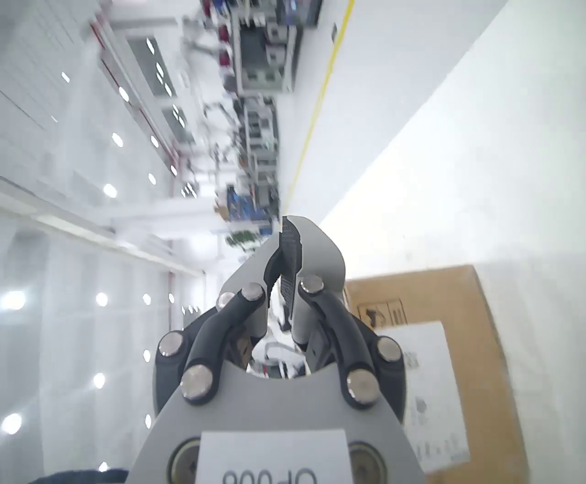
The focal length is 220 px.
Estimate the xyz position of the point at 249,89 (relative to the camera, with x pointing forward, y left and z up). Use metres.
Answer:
(3.263, 0.533, 2.211)

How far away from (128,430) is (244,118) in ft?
22.50

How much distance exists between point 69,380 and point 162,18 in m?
6.30

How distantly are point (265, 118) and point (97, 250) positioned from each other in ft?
14.07

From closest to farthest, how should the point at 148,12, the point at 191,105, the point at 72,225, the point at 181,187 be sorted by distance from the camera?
1. the point at 72,225
2. the point at 148,12
3. the point at 191,105
4. the point at 181,187

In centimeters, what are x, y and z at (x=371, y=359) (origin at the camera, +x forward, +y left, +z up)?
(6.6, -2.7, -3.8)

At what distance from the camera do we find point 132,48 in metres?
4.34

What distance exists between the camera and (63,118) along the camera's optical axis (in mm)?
3064

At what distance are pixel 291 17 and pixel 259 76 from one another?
45.13 inches

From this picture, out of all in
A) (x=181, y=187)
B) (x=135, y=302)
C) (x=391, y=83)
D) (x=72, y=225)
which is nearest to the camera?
(x=391, y=83)

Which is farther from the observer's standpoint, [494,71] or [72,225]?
[72,225]

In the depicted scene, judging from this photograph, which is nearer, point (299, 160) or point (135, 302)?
point (299, 160)

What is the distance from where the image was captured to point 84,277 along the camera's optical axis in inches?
137.88

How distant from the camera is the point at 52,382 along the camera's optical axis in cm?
269.9

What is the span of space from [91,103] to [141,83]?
1.73 m

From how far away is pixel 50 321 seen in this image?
2.81 m

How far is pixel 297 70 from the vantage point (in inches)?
118.57

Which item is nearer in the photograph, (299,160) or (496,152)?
(496,152)

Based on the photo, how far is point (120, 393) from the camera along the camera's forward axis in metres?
4.00

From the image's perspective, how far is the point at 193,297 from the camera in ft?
22.57

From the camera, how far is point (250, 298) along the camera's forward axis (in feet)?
0.26

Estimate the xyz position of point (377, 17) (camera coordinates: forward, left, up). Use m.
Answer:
(1.234, -0.571, 1.335)

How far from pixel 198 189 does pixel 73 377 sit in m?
5.00
